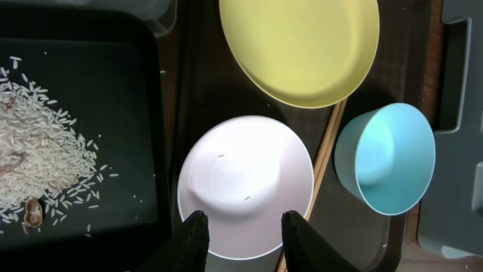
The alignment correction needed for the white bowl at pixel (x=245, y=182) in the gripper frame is 0.002 m right and 0.078 m down.
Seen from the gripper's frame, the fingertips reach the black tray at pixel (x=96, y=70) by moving 0.120 m left, 0.033 m up and 0.130 m forward.
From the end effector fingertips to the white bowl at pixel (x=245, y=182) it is 0.152 m.
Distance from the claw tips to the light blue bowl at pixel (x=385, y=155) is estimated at 0.276 m.
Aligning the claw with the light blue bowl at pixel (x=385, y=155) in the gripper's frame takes 0.178 m right and 0.083 m down.
